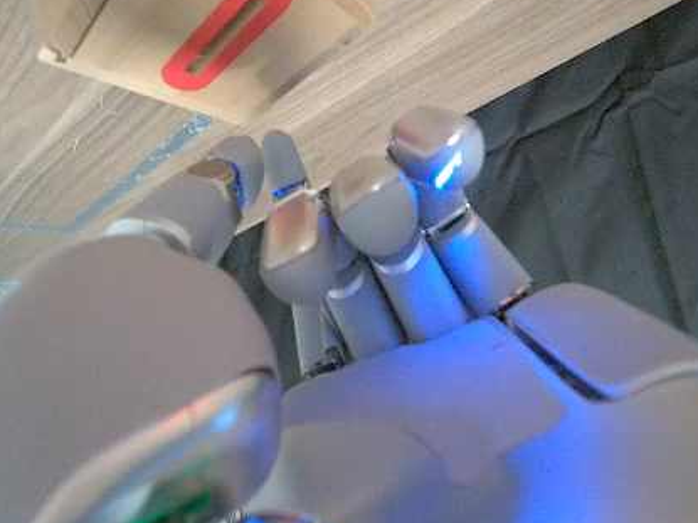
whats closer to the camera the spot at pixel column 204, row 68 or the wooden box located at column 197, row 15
The wooden box located at column 197, row 15.
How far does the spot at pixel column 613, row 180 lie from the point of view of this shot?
40.5 centimeters.
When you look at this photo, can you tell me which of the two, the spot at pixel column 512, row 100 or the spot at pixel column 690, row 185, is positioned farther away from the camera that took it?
The spot at pixel column 512, row 100.
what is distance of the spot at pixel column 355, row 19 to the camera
15.1 centimeters.
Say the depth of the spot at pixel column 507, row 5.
30.1 centimeters.
